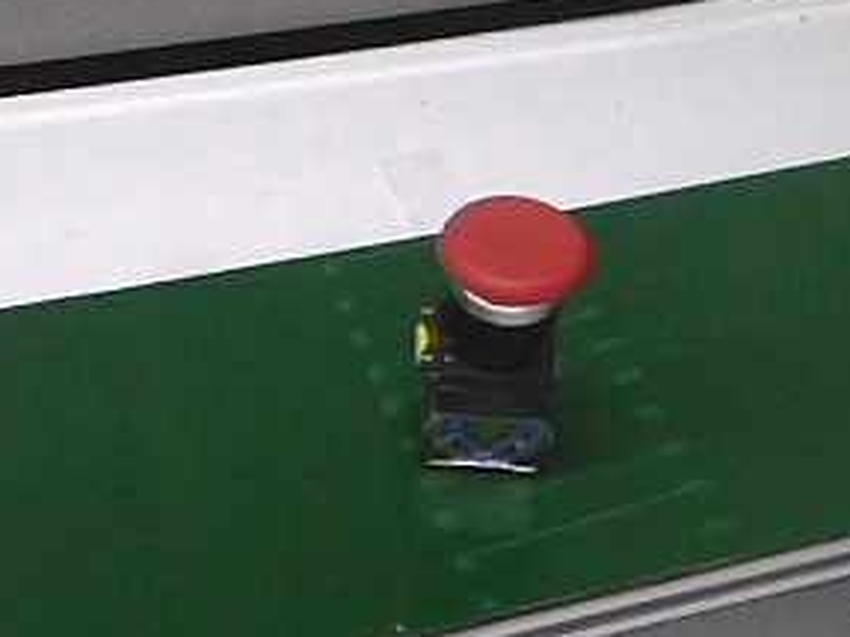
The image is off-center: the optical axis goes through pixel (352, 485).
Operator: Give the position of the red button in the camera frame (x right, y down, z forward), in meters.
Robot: (0.040, -0.060, 0.364)
